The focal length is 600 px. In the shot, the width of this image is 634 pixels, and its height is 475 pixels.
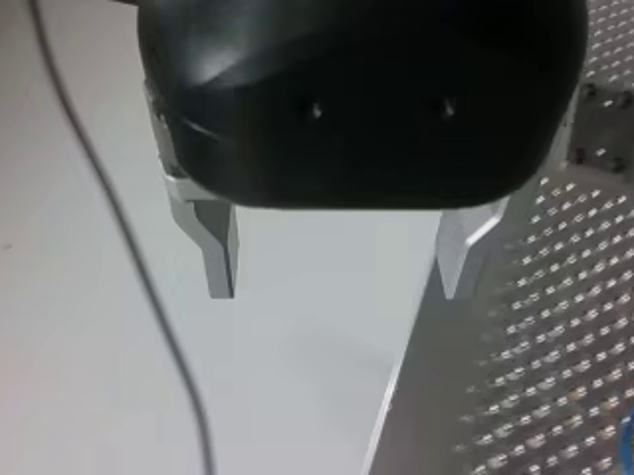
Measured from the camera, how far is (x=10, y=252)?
1.600 feet

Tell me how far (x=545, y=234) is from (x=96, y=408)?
0.35 metres

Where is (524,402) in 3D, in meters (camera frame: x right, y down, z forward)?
(0.135, 0.108, 0.395)

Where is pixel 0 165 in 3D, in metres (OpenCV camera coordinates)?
(-0.289, -0.066, 0.546)

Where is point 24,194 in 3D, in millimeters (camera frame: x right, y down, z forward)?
(-258, -38, 525)

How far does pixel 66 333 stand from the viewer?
17.42 inches

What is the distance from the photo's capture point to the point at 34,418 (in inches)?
15.89

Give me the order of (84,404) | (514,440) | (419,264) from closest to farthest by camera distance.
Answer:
1. (514,440)
2. (84,404)
3. (419,264)

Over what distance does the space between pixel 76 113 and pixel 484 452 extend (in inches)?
18.73

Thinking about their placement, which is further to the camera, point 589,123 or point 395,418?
point 589,123

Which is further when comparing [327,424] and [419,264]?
[419,264]

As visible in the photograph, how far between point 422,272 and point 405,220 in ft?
0.17

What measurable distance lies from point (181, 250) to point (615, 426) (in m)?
0.33

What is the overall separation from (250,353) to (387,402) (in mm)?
101

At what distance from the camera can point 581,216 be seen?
479 mm

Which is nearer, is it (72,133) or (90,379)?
(90,379)

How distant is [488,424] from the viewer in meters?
0.39

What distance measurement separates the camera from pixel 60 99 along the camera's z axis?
23.61 inches

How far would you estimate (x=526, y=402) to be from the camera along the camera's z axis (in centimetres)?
39.5

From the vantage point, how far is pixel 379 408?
39.7cm

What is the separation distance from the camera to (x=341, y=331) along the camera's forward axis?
0.43 metres

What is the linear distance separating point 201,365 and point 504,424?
8.15 inches

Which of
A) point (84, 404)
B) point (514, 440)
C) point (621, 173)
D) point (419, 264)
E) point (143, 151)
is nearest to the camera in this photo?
point (514, 440)
